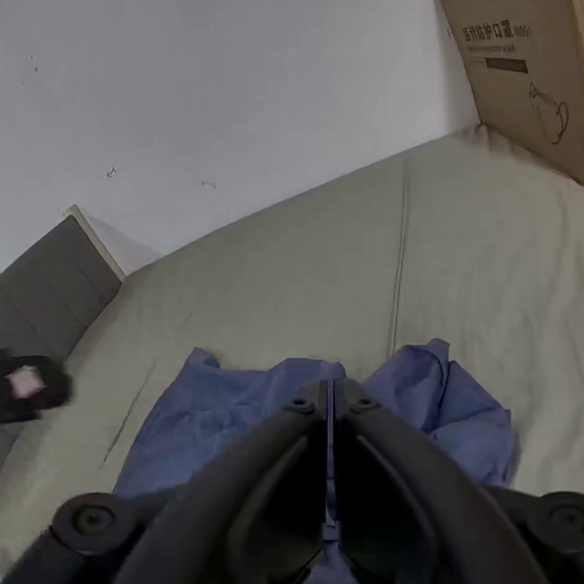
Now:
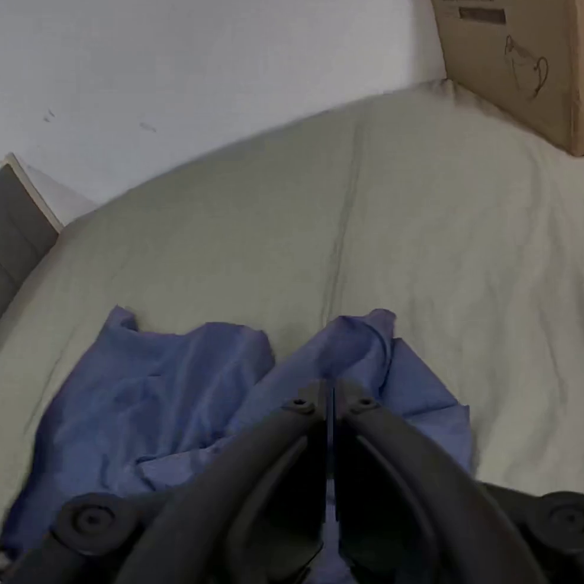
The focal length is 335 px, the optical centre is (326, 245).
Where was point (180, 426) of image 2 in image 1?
hidden
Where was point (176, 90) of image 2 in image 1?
[233, 149]
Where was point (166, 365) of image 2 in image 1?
[252, 396]
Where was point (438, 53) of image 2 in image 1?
[470, 99]
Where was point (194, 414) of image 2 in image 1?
hidden
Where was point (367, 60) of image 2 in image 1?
[406, 112]
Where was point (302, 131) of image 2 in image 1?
[353, 184]
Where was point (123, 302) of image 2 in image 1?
[201, 343]
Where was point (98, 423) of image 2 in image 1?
[185, 447]
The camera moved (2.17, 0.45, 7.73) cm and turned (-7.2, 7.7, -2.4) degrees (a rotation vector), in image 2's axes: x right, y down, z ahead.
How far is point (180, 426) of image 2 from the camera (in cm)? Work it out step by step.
Match in image 1: hidden, so can't triangulate
Depth by eye ≈ 29.5 cm
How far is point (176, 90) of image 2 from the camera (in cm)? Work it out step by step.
Match in image 1: (233, 149)
Lens distortion: too large to triangulate
Depth by eye ≈ 87.6 cm
